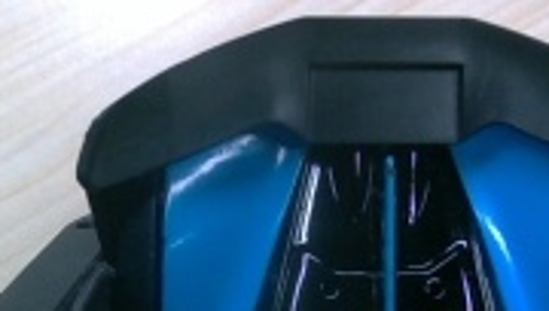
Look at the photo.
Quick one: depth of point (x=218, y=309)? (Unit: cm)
7.5
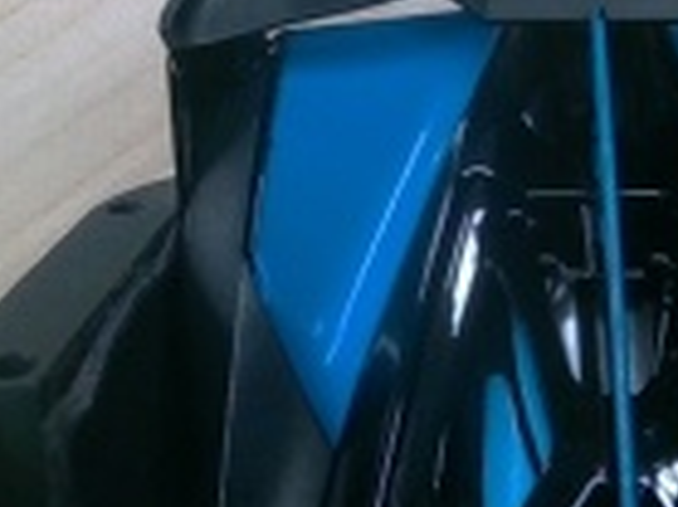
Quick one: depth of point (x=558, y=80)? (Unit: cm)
7.3
